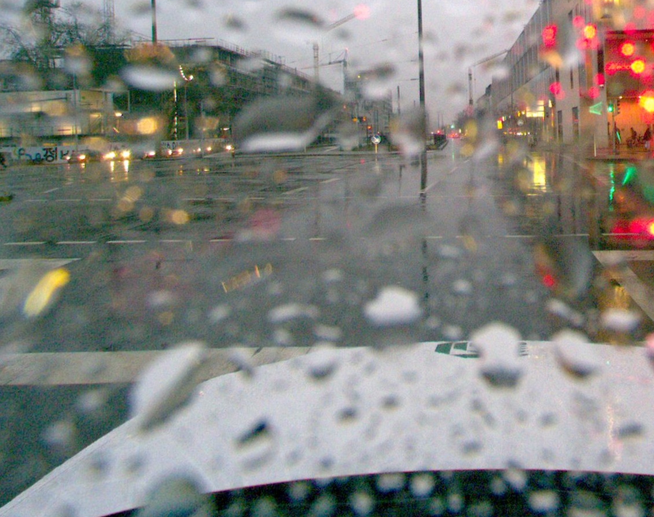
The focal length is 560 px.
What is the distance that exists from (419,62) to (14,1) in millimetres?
35041

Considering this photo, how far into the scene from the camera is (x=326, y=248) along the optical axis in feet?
24.7

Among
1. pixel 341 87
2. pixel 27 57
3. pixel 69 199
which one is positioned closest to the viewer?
pixel 69 199

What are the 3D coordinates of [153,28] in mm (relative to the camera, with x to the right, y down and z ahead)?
(-14081, -18881, 48946)

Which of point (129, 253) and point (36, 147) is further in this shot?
point (36, 147)

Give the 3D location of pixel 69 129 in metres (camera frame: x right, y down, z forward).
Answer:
(-29.36, -15.60, 74.71)

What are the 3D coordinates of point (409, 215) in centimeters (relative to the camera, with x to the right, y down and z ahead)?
(147, -70, 993)

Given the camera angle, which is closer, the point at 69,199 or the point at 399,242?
the point at 399,242

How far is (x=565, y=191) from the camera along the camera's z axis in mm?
51921

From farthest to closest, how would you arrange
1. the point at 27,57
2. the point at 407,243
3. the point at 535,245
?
the point at 27,57 → the point at 535,245 → the point at 407,243

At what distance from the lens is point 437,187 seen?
47.9 feet

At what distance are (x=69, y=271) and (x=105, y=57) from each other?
8502 cm

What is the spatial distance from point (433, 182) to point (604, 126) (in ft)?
103

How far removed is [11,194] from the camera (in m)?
15.6

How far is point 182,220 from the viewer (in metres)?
10.7

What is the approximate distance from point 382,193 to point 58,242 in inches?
1250

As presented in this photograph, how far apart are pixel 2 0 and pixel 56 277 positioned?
8049mm

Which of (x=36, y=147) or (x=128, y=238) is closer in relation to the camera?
(x=128, y=238)

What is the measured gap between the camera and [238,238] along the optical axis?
28.8 ft

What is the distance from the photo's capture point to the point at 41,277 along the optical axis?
7594 mm

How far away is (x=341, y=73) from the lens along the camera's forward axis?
38.3 meters

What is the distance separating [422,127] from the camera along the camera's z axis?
44270 mm

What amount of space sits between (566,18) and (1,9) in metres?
48.9
